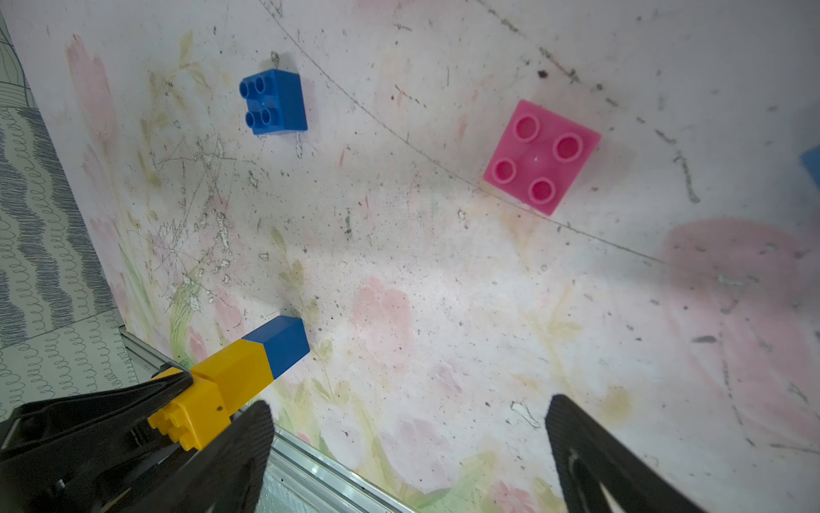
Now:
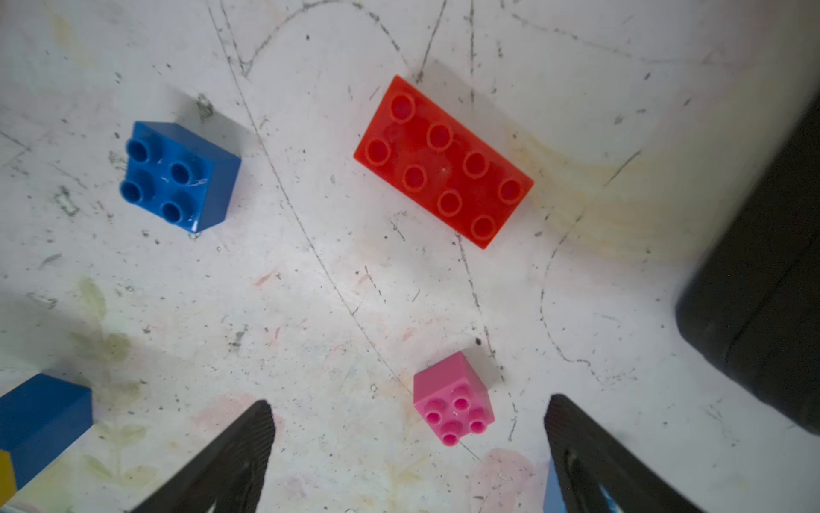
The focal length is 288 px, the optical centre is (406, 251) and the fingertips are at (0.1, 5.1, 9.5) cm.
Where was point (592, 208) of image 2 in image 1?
out of view
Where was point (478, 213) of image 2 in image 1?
out of view
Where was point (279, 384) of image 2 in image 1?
[387, 254]
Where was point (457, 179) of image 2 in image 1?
out of view
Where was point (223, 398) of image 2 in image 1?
[360, 290]
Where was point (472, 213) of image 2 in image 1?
out of view
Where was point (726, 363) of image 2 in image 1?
out of view
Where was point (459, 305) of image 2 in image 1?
[495, 48]
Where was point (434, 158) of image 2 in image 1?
out of view
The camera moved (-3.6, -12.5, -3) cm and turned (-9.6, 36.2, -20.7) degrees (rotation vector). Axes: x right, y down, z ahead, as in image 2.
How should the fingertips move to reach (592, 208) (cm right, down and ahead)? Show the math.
Same point in image 1: out of view, so can't triangulate
Depth ≈ 13.2 cm
Right of the camera ≈ 8.5 cm
Down from the camera ≈ -1.8 cm
Offset = (right, down, depth) - fingertips = (8.5, -1.8, 13.2) - (0.1, 5.1, 9.5) = (8.4, -6.9, 3.7) cm
Would the fingertips close on that exact spot? no
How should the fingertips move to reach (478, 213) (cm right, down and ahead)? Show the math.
Same point in image 1: out of view, so can't triangulate
Depth ≈ 11.7 cm
Right of the camera ≈ 3.0 cm
Down from the camera ≈ -1.4 cm
Offset = (right, down, depth) - fingertips = (3.0, -1.4, 11.7) - (0.1, 5.1, 9.5) = (2.9, -6.5, 2.2) cm
Would the fingertips close on that exact spot? no
